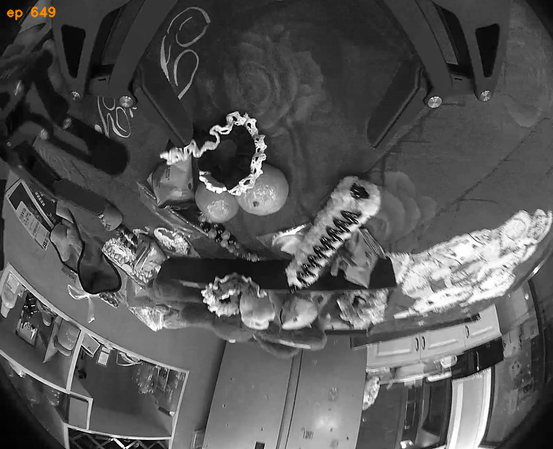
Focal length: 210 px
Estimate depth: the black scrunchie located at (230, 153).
0.148 m or so.
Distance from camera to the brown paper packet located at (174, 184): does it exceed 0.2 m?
no
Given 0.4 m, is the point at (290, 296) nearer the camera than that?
yes
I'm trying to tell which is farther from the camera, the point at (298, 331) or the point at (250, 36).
That's the point at (298, 331).
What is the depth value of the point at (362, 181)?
The camera is 0.138 m from the point at (362, 181).
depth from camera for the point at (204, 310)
Close to 0.266 m.
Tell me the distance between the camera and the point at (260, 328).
0.249 m, roughly.
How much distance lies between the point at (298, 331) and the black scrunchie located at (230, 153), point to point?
I get 0.232 m.
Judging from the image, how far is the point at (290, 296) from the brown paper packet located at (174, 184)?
~0.166 m
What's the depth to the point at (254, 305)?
About 0.252 m from the camera.
